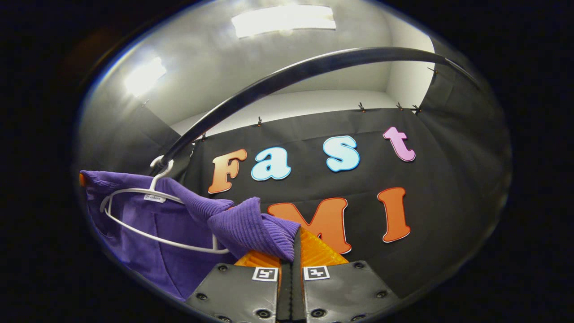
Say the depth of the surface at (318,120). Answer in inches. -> 33.2 inches
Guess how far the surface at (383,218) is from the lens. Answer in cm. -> 47.6 centimetres
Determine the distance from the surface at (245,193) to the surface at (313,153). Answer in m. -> 0.407 metres
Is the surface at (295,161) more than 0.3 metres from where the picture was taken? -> yes
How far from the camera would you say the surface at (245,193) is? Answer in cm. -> 67.2 centimetres
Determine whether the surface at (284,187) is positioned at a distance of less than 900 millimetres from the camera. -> yes
